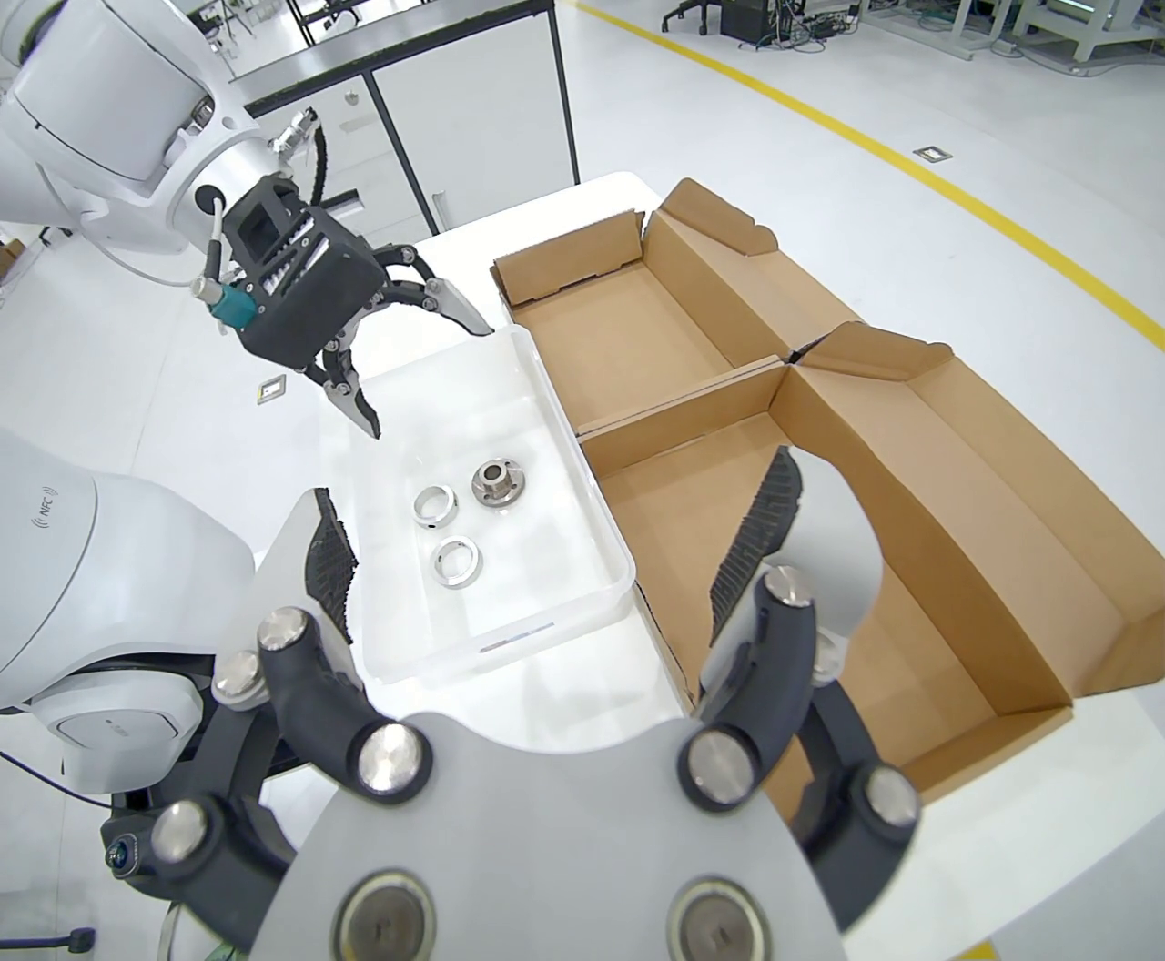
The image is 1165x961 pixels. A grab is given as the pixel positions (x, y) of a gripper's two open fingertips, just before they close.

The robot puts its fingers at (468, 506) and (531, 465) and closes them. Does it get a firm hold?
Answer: Yes

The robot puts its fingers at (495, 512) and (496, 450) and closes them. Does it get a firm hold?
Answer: No

